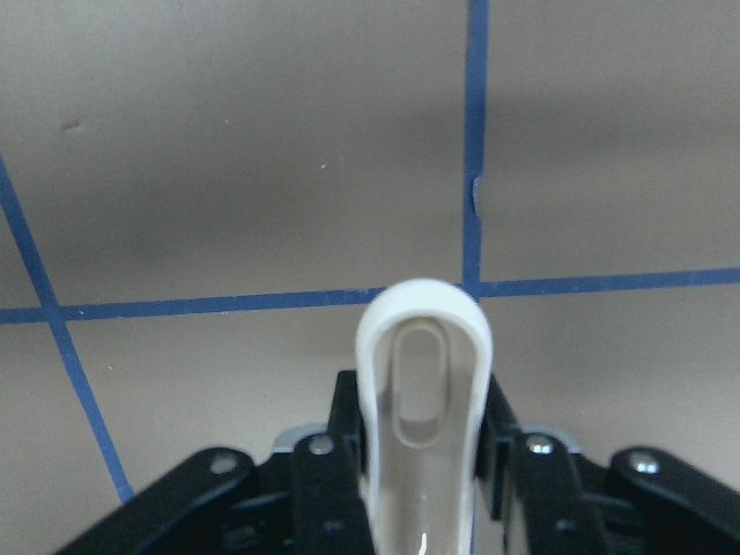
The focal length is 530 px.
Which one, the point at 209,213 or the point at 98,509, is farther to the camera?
the point at 98,509

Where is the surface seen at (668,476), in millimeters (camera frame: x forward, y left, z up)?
(101, -56, -38)

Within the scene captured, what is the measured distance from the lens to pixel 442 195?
27.3 centimetres

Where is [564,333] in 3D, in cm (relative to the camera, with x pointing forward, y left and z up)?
(30.5, -10.8, -3.3)

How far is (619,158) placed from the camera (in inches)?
10.43

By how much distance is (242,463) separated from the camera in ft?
0.337

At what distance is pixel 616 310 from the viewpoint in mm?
301

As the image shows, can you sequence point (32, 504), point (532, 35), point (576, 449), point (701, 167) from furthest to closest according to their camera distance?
point (32, 504) > point (701, 167) > point (532, 35) > point (576, 449)

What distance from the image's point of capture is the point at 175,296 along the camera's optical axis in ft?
0.983

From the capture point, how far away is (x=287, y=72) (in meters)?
0.250

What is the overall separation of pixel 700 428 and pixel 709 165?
17.1 centimetres

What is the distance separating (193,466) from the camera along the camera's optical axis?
10.1 centimetres

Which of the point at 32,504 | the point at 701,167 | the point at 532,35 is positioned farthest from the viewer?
the point at 32,504

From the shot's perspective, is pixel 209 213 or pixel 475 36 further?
pixel 209 213

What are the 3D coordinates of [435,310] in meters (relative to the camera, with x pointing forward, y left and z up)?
(0.127, -0.014, -0.008)

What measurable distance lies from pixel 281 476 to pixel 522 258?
209mm

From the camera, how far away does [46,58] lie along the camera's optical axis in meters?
0.248

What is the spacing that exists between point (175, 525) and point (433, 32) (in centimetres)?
22.4

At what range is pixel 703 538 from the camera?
93 mm

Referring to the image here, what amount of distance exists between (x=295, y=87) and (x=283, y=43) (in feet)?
0.064

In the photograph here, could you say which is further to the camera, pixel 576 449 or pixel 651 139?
pixel 651 139

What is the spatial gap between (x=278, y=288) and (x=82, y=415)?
0.515ft

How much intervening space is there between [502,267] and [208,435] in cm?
21.1
